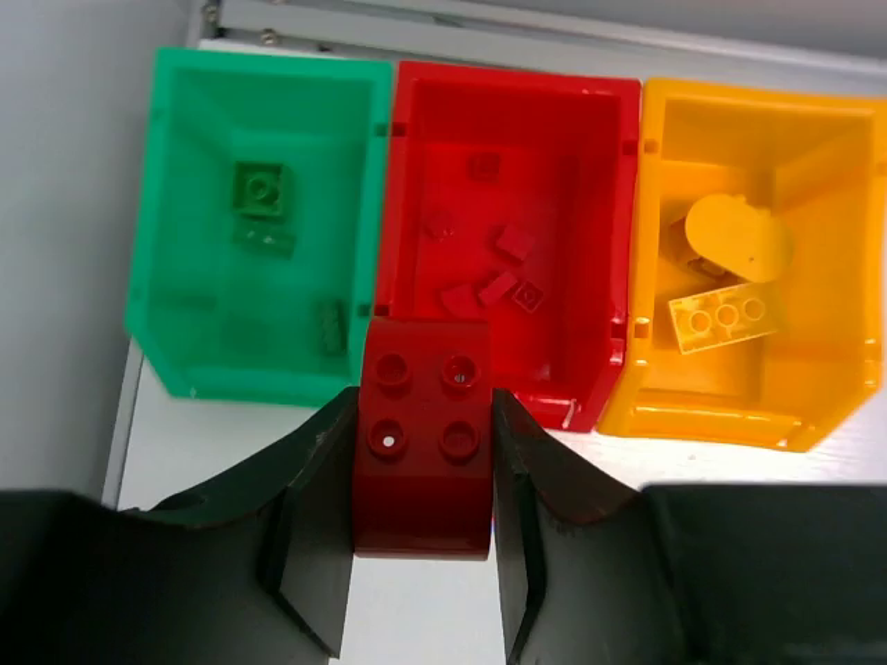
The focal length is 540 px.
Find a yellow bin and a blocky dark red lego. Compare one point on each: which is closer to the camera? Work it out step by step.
Yellow bin: at (754, 416), depth ≈ 28.4 cm
Blocky dark red lego: at (424, 430), depth ≈ 12.3 cm
Comparison: 12.3 < 28.4
Closer to the camera: blocky dark red lego
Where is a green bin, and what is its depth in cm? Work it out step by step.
Position in the image: (151, 276)
Edges: (242, 401), (271, 57)
Apparent size = √((271 − 242)² + (401 − 57)²) = 345 px
True size ≈ 17.9 cm
Depth = focal length × true size / apparent size = 540 × 17.9 / 345 = 28.0 cm
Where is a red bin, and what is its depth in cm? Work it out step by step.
Position in the image: (507, 81)
Edges: (383, 237), (628, 257)
Apparent size = √((628 − 383)² + (257 − 237)²) = 246 px
True size ≈ 11.6 cm
Depth = focal length × true size / apparent size = 540 × 11.6 / 246 = 25.5 cm
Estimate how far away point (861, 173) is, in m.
0.258
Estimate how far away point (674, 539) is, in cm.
3.2
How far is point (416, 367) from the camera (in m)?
0.129
